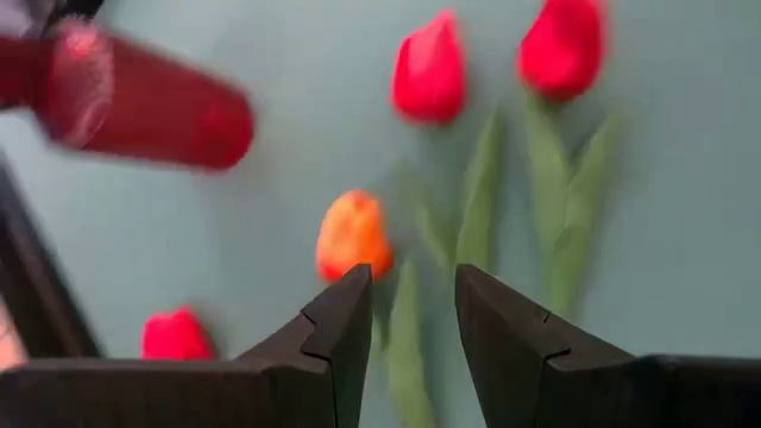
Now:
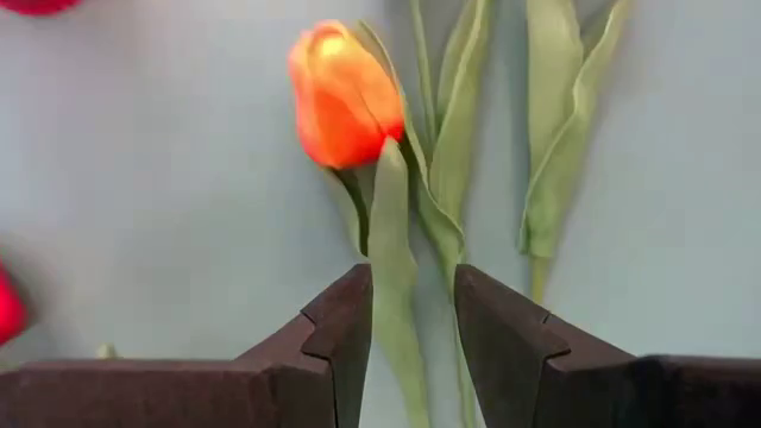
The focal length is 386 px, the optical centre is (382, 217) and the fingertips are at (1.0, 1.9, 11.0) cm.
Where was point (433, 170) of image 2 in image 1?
[454, 262]
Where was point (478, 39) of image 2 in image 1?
[486, 170]
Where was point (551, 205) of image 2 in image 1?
[560, 291]
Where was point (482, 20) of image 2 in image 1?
[488, 157]
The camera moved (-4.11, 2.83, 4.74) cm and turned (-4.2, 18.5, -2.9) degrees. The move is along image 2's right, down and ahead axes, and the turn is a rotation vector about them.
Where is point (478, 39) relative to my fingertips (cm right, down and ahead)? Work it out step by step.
In image 1: (486, 170)
Lens distortion: small
With the camera's turn undone = (486, 170) rotated by (4.2, -18.5, 2.9) degrees = (362, 145)
Shift in x = 362 - 478 = -116 px
Pixels from centre = 362 - 382 = -20 px
Depth = (focal length × move right - pixels from centre × move ahead) / shift = (386 × (-4.11) - (-20) × 4.74) / (-116) = (-1586.46 - (-94.8)) / (-116) = -1491.66 / (-116) = 12.9 cm
Right of the camera = (x - centre x) × depth / focal length = (478 - 382) × 12.9 / 386 = 3.2 cm
Down from the camera = (y - centre y) × depth / focal length = (39 - 217) × 12.9 / 386 = -5.9 cm
Offset = (right, down, depth) - fingertips = (3.2, -5.9, 12.9) - (1.0, 1.9, 11.0) = (2.2, -7.8, 1.9) cm
Would the fingertips close on that exact spot? no
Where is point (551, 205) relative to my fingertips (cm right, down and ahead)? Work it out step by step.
In image 1: (560, 291)
Lens distortion: small
With the camera's turn undone = (560, 291) rotated by (4.2, -18.5, 2.9) degrees = (420, 262)
Shift in x = 420 - 551 = -131 px
Pixels from centre = 420 - 382 = 38 px
Depth = (focal length × move right - pixels from centre × move ahead) / shift = (386 × (-4.11) - 38 × 4.74) / (-131) = (-1586.46 - 180.12) / (-131) = -1766.58 / (-131) = 13.5 cm
Right of the camera = (x - centre x) × depth / focal length = (551 - 382) × 13.5 / 386 = 5.9 cm
Down from the camera = (y - centre y) × depth / focal length = (205 - 217) × 13.5 / 386 = -0.4 cm
Offset = (right, down, depth) - fingertips = (5.9, -0.4, 13.5) - (1.0, 1.9, 11.0) = (4.9, -2.3, 2.5) cm
Would the fingertips close on that exact spot? no
